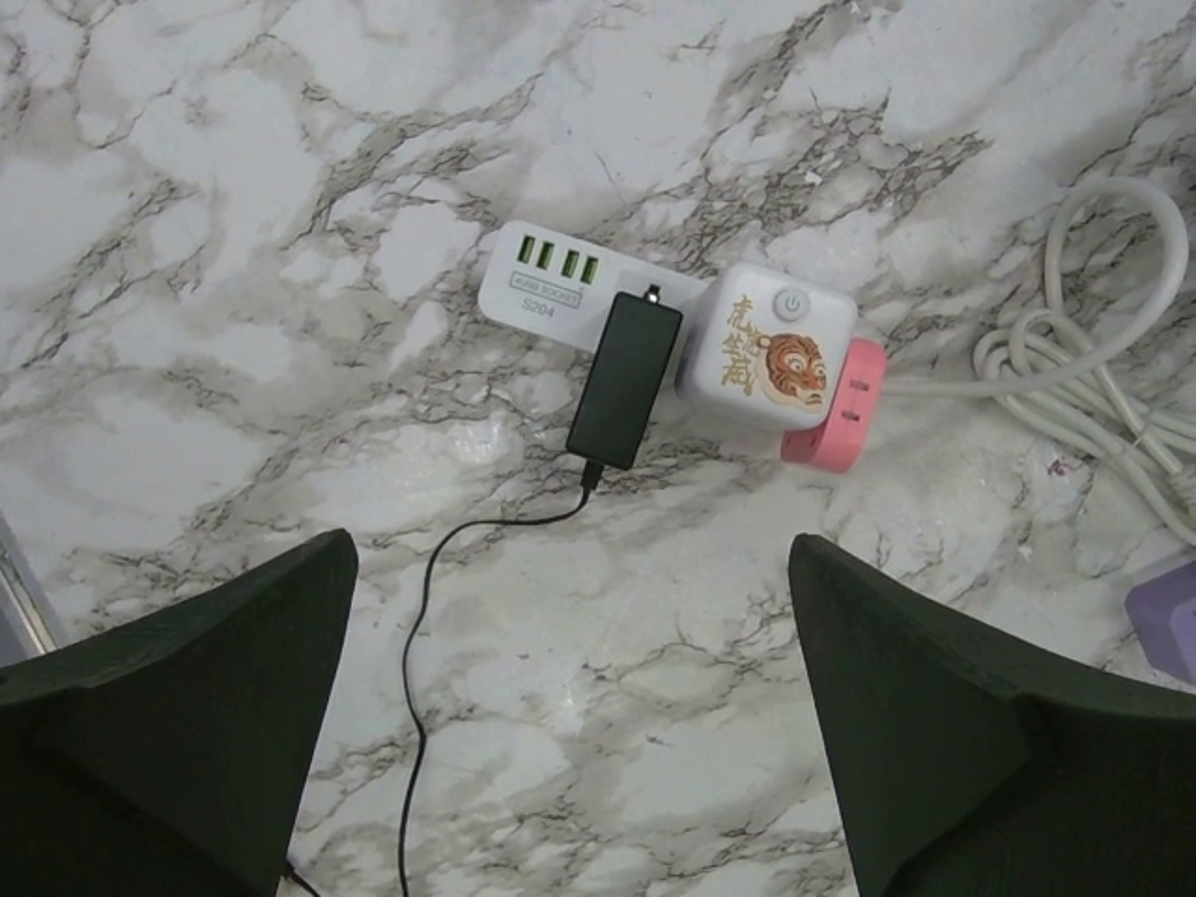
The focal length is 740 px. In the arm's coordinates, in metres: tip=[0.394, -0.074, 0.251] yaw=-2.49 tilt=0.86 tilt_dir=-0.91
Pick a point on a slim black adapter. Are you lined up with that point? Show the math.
Slim black adapter: at (641, 327)
Spot straight below the gripper: (592, 492)
Offset right in the picture: about 0.021 m
Offset up in the picture: about 0.071 m
Picture right, in the arm's axes = (cos(yaw), sin(yaw)) = (cos(-2.49), sin(-2.49)) = (-0.795, -0.606)
Picture up, in the arm's axes = (-sin(yaw), cos(yaw)) = (0.606, -0.795)
Move = offset right * picture right + offset up * picture up = 0.021 * (-0.795, -0.606) + 0.071 * (0.606, -0.795) = (0.026, -0.069) m
New position = tip + move = (0.394, -0.074) + (0.026, -0.069) = (0.420, -0.143) m
Distance to move = sqrt(0.026^2 + (-0.069)^2) = 0.074 m
Lined up (within 0.02 m)? 0.074 >= 0.02, so no
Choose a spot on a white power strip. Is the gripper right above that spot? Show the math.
White power strip: at (550, 284)
Spot straight below the gripper: (592, 492)
Offset right in the picture: about -0.020 m
Offset up in the picture: about 0.098 m
Picture right, in the arm's axes = (cos(yaw), sin(yaw)) = (cos(-2.49), sin(-2.49)) = (-0.795, -0.606)
Picture up, in the arm's axes = (-sin(yaw), cos(yaw)) = (0.606, -0.795)
Move = offset right * picture right + offset up * picture up = -0.020 * (-0.795, -0.606) + 0.098 * (0.606, -0.795) = (0.075, -0.066) m
New position = tip + move = (0.394, -0.074) + (0.075, -0.066) = (0.469, -0.140) m
Distance to move = sqrt(0.075^2 + (-0.066)^2) = 0.100 m
Lined up (within 0.02 m)? 0.100 >= 0.02, so no
